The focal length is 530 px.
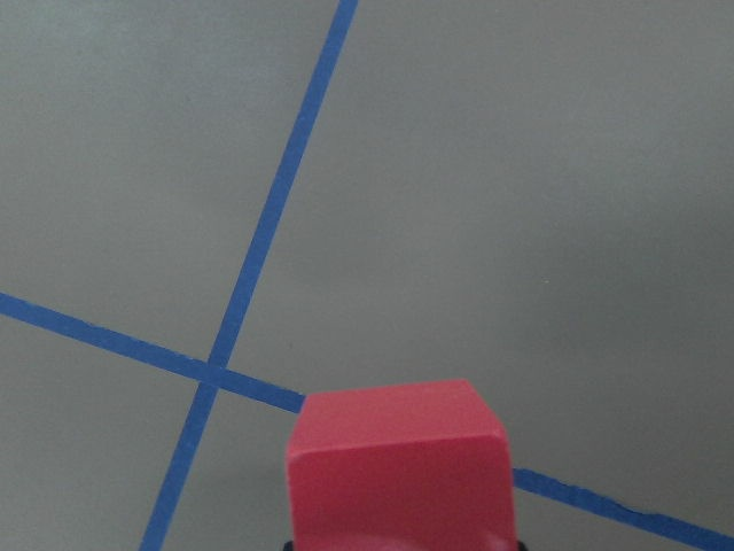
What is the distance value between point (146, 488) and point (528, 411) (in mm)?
192

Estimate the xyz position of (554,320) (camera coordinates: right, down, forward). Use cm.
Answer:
(9.6, 2.2, 27.3)

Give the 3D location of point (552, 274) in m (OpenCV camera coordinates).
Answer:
(0.096, -0.001, 0.277)

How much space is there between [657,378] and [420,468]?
0.658ft

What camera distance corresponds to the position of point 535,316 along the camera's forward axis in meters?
0.274

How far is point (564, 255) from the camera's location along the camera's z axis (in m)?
0.278

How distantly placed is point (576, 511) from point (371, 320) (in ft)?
0.445

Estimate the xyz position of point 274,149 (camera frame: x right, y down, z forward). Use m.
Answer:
(-0.050, -0.069, 0.286)

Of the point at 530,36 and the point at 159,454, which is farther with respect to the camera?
the point at 530,36

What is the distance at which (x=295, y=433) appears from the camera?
13.3cm

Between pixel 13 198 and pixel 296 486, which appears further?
pixel 13 198

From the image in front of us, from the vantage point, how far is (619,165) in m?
0.286

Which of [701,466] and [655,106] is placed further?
[655,106]

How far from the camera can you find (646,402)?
10.52 inches

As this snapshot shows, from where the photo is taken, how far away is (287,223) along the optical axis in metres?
0.280

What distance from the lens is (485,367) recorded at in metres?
0.269

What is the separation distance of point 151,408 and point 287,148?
150 mm

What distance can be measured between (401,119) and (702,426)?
0.722 feet

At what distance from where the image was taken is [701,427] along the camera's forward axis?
26.6cm

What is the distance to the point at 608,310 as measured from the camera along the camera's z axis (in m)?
0.274

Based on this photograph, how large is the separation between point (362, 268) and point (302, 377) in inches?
2.50

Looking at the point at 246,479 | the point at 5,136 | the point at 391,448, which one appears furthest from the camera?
the point at 5,136

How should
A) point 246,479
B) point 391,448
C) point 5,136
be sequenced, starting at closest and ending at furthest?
point 391,448 → point 246,479 → point 5,136
